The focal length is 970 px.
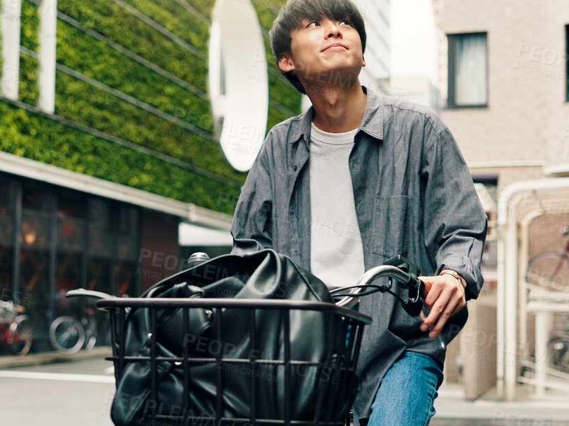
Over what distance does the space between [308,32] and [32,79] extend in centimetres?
1821

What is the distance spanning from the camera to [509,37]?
53.1 ft

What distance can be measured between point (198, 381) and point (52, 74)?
19438 millimetres

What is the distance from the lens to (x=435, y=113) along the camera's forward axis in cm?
258

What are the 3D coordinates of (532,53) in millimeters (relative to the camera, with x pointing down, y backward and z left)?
(-2636, -16010, -4106)

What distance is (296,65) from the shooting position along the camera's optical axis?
2.54m

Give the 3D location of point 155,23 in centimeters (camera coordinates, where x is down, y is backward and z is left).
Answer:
(-503, -2576, 340)

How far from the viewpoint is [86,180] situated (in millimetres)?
21809

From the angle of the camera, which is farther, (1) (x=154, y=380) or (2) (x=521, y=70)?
(2) (x=521, y=70)

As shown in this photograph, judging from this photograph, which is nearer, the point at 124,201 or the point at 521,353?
the point at 521,353

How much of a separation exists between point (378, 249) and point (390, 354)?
28 centimetres

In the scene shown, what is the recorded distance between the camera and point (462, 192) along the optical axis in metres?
2.51

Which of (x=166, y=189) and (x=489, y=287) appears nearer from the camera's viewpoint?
(x=489, y=287)

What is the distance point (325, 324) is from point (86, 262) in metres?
21.0

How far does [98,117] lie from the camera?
22.5m

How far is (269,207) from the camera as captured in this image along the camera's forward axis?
104 inches

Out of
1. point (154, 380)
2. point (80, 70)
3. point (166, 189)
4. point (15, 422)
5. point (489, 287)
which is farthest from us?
point (166, 189)

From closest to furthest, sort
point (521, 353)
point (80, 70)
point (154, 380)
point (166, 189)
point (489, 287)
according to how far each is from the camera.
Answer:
point (154, 380), point (521, 353), point (489, 287), point (80, 70), point (166, 189)

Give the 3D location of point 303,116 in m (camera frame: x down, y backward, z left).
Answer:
(-0.26, -2.64, -0.05)

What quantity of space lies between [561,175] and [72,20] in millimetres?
11317

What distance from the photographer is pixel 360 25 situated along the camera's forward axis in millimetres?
2530

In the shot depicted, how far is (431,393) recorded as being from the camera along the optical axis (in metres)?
2.33

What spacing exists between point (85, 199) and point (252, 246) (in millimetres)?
20422
